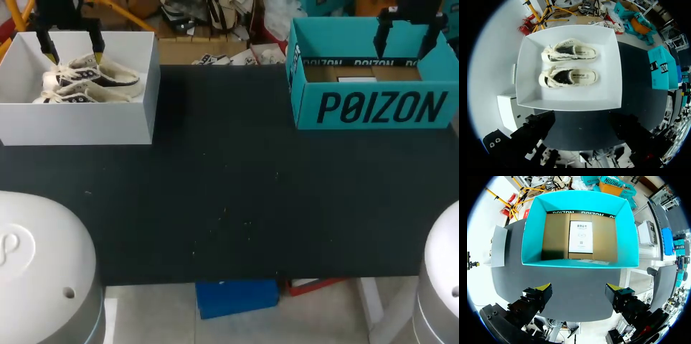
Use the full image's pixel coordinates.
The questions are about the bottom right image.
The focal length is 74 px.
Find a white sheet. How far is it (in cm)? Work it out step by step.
Position in the image: (580, 237)
Opposite edges: (569, 236), (592, 237)
Size in pixels = √((592 − 569)² + (237 − 236)²) = 23 px
Real size ≈ 11.2 cm
Distance from the camera = focal length × real size / size in pixels = 74 × 11.2 / 23 = 36.0 cm
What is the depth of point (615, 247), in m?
0.344
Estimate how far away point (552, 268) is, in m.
0.350
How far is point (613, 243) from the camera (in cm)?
34.4
